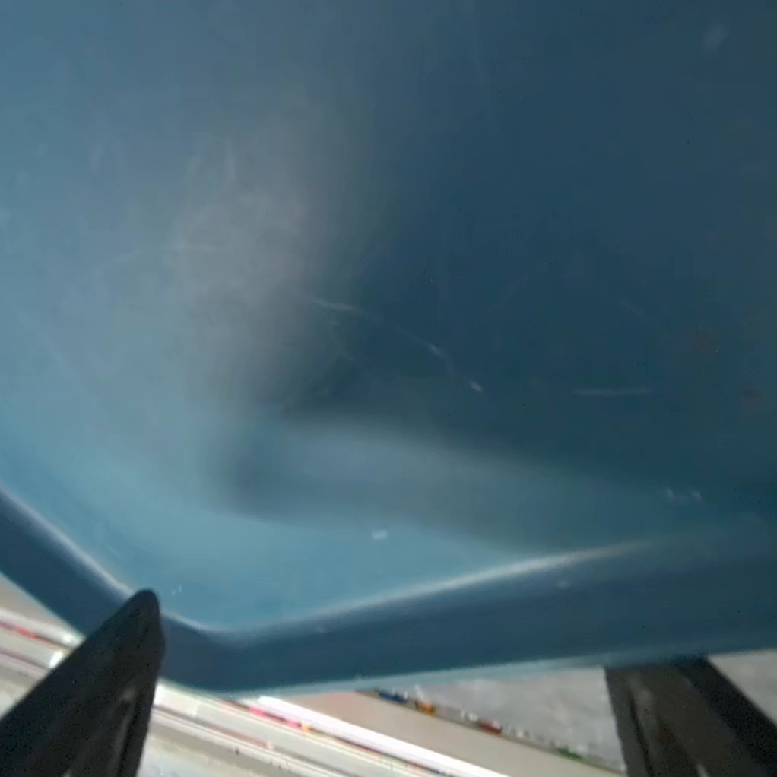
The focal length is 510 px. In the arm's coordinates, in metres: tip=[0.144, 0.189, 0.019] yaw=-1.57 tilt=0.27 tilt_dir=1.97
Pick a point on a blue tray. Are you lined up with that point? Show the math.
Blue tray: at (450, 280)
Spot straight below the gripper: (399, 563)
Error right in the picture ≈ 0.006 m
Error up in the picture ≈ 0.063 m
Picture right, in the arm's axes = (cos(yaw), sin(yaw)) = (cos(-1.57), sin(-1.57)) = (0.001, -1.000)
Picture up, in the arm's axes = (-sin(yaw), cos(yaw)) = (1.000, 0.001)
Move = error right · picture right + error up · picture up = 0.006 · (0.001, -1.000) + 0.063 · (1.000, 0.001) = (0.063, -0.006) m
Target = tip + move = (0.144, 0.189) + (0.063, -0.006) = (0.207, 0.183) m
Distance to move = √(0.063² + (-0.006)²) = 0.063 m
Lined up (within 0.02 m)? 0.063 ≥ 0.02, so no
